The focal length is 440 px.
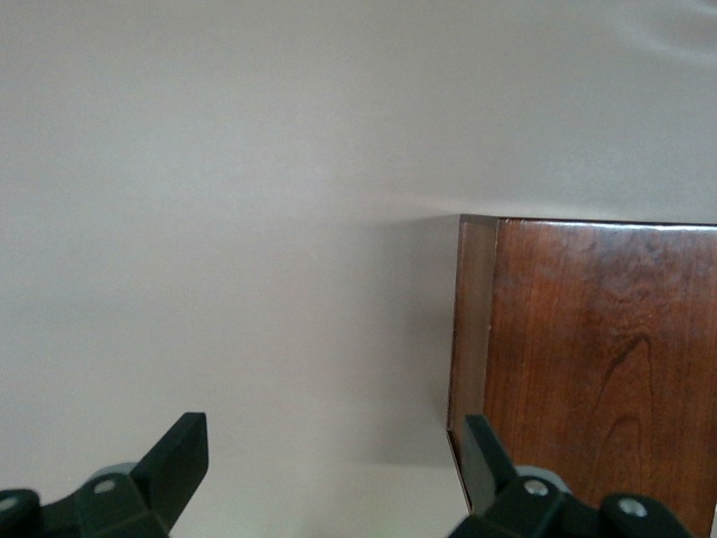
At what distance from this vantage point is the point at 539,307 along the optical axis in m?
0.44

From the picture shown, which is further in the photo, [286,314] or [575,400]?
[286,314]

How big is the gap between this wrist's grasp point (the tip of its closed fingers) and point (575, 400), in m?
0.38

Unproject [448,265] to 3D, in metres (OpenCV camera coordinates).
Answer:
(0.130, -0.013, 0.653)

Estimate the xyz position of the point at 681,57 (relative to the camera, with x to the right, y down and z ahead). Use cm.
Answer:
(44.2, -29.9, 59.6)

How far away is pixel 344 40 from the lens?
61.3 cm

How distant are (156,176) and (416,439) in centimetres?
57.7

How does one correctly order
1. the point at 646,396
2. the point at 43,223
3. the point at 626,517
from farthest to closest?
the point at 43,223 > the point at 646,396 > the point at 626,517

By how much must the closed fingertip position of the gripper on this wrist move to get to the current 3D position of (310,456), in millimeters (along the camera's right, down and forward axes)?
(-74, 238, 546)

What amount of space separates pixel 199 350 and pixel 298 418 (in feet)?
0.63

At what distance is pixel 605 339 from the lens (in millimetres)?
443

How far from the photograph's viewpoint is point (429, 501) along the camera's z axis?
71.3 cm

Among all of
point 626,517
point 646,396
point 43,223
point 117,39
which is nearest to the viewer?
point 626,517

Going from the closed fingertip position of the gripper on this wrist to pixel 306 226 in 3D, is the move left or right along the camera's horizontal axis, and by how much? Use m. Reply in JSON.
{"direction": "left", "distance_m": 0.073}

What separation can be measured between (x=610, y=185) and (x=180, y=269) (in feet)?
2.15

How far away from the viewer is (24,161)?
659 millimetres

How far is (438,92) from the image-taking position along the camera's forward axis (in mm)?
617

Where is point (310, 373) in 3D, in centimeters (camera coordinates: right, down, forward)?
(-8.1, 15.8, 68.9)

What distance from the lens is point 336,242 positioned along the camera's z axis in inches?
25.85

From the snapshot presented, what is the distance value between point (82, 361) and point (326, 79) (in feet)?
1.94

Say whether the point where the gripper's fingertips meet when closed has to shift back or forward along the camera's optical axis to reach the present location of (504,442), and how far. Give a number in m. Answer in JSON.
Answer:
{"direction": "forward", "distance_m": 0.301}

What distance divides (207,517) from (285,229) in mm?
512

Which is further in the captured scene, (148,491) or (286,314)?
(286,314)

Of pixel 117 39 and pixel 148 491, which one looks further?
pixel 117 39

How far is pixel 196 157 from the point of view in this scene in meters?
0.65

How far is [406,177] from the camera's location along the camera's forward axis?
0.64 metres

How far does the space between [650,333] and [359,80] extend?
0.49 metres
